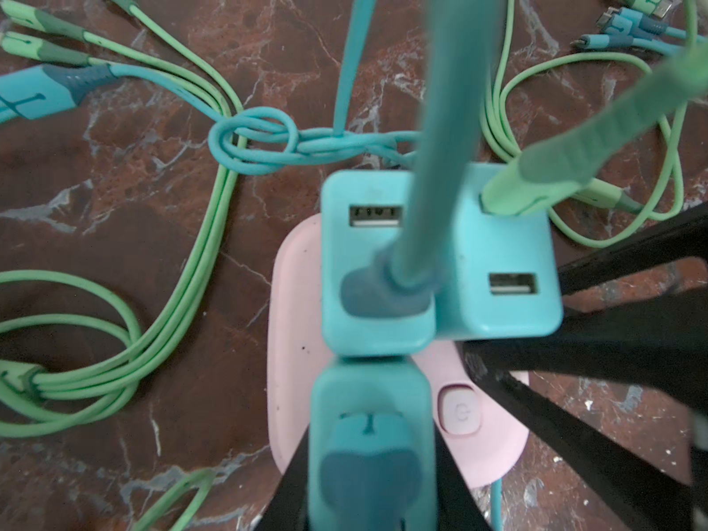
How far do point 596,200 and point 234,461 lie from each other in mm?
207

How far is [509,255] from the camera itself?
69 millimetres

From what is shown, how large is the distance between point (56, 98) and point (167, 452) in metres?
0.15

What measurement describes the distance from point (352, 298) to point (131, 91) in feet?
0.53

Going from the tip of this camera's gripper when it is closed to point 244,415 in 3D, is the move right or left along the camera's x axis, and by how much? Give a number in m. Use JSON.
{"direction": "left", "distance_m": 0.053}

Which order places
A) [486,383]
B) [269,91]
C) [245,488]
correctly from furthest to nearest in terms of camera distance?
[269,91] → [245,488] → [486,383]

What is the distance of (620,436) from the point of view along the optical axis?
137 mm

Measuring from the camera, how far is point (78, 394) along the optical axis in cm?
12.0

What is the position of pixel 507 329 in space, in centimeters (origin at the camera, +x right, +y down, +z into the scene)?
(3.5, 1.4, 6.5)

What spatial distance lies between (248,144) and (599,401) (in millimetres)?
211

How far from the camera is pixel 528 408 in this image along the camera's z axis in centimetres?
8.8

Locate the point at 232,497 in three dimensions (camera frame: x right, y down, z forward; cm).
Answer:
(-4.9, 8.9, 12.7)

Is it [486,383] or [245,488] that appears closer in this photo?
[486,383]

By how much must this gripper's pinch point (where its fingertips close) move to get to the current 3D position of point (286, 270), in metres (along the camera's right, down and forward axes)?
(-0.031, -0.049, 0.018)

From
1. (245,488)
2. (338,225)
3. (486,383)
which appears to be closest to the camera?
(338,225)

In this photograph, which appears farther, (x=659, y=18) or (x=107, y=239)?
(x=659, y=18)

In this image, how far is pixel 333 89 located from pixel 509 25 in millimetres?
112

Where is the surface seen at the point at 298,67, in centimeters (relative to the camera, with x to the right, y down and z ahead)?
(-2.8, -9.7, 15.9)

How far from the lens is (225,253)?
0.14m

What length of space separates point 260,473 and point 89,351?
0.282 ft

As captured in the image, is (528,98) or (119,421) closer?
(119,421)

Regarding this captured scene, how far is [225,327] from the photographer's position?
0.14 meters

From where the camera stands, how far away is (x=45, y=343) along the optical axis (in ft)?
0.43

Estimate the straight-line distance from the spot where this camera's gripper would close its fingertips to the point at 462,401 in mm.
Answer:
36

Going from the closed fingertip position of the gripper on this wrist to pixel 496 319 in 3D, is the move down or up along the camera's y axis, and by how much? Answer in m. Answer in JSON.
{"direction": "up", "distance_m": 0.039}

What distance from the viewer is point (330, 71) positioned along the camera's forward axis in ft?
0.52

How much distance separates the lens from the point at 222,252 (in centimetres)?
14.2
